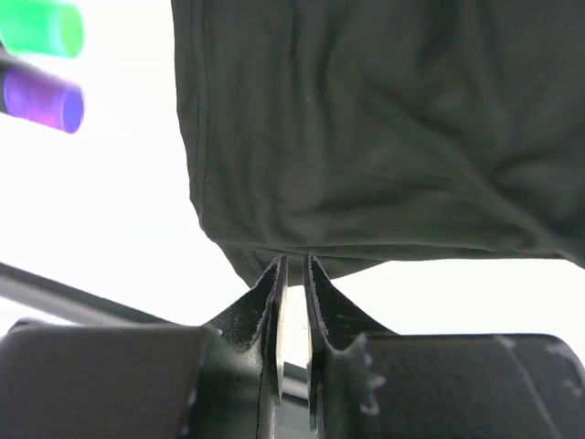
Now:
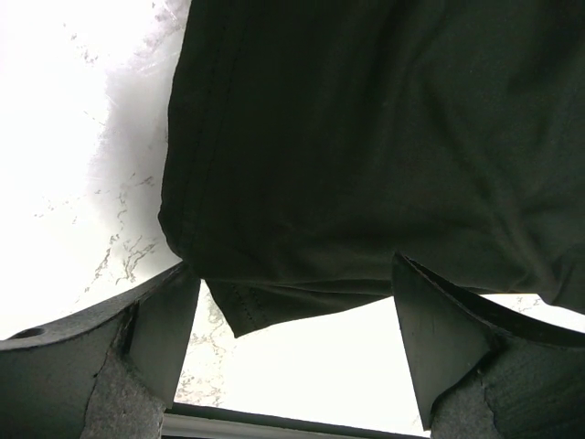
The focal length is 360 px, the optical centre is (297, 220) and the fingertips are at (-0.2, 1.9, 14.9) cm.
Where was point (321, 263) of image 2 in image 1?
[305, 231]
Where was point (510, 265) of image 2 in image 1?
[501, 224]
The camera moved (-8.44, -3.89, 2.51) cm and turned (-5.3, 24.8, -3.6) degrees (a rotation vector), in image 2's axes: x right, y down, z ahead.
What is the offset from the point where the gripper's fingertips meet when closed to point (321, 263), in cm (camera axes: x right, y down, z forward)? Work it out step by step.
Match in image 1: (305, 231)
Lens distortion: small
Corrected for the turn = (305, 231) rotated by (5.3, -24.8, 3.6) degrees = (140, 192)
Disparity in x = 140 - 321 = -181 px
Pixels from centre = 140 - 297 = -157 px
Depth = (focal length × move right - pixels from centre × move ahead) / disparity = (360 × (-8.44) - (-157) × 2.51) / (-181) = (-3038.4 - (-394.07)) / (-181) = -2644.33 / (-181) = 14.6 cm
Right of the camera = (x - centre x) × depth / focal length = (321 - 297) × 14.6 / 360 = 1.0 cm
Down from the camera = (y - centre y) × depth / focal length = (263 - 220) × 14.6 / 360 = 1.7 cm
Offset = (right, down, depth) - fingertips = (1.0, 1.7, 14.6) - (-0.2, 1.9, 14.9) = (1.2, -0.2, -0.3) cm
Would closing now pinch that exact spot? yes
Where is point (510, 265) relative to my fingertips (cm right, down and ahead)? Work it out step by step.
Match in image 1: (501, 224)
Lens distortion: small
Corrected for the turn = (501, 224) rotated by (5.3, -24.8, 3.6) degrees = (327, 198)
Disparity in x = 327 - 510 = -183 px
Pixels from centre = 327 - 297 = 30 px
Depth = (focal length × move right - pixels from centre × move ahead) / disparity = (360 × (-8.44) - 30 × 2.51) / (-183) = (-3038.4 - 75.3) / (-183) = -3113.7 / (-183) = 17.0 cm
Right of the camera = (x - centre x) × depth / focal length = (510 - 297) × 17.0 / 360 = 10.1 cm
Down from the camera = (y - centre y) × depth / focal length = (265 - 220) × 17.0 / 360 = 2.1 cm
Offset = (right, down, depth) - fingertips = (10.1, 2.1, 17.0) - (-0.2, 1.9, 14.9) = (10.3, 0.2, 2.1) cm
Would closing now pinch that exact spot? no
